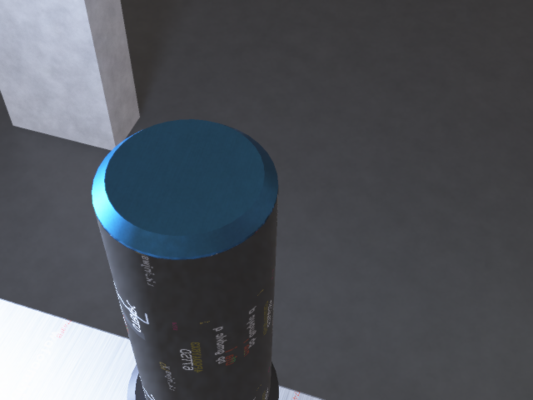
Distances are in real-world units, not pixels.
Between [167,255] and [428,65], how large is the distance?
201.0 cm

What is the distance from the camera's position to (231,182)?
18.9cm

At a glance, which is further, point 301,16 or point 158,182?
point 301,16

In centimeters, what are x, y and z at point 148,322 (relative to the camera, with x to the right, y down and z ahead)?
(-3.6, 3.8, 20.8)

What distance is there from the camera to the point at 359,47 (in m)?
2.125

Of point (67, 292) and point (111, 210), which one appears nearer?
point (111, 210)

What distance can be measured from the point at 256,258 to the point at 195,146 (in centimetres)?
3.7

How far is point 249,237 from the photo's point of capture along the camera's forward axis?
0.601 ft

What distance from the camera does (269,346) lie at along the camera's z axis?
0.820ft

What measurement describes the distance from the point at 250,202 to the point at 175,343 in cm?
5.7

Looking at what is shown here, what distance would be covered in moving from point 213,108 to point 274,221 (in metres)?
1.759

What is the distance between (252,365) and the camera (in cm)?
23.9

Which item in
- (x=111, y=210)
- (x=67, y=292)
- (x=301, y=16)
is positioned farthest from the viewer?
(x=301, y=16)

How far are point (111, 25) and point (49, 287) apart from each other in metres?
0.625

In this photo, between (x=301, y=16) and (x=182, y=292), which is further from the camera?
(x=301, y=16)

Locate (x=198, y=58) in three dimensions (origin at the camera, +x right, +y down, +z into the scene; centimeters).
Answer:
(-20.8, -43.2, 207.8)

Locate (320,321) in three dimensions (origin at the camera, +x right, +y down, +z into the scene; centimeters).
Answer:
(11.7, 26.3, 147.8)

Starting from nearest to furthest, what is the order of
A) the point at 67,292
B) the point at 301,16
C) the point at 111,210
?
the point at 111,210 < the point at 67,292 < the point at 301,16

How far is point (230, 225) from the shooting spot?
0.591 ft

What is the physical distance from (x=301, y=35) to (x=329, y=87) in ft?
0.880

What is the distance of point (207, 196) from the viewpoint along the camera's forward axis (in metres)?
0.186

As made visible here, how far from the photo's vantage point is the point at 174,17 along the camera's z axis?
2.221 meters

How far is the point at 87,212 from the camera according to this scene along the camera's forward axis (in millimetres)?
1669
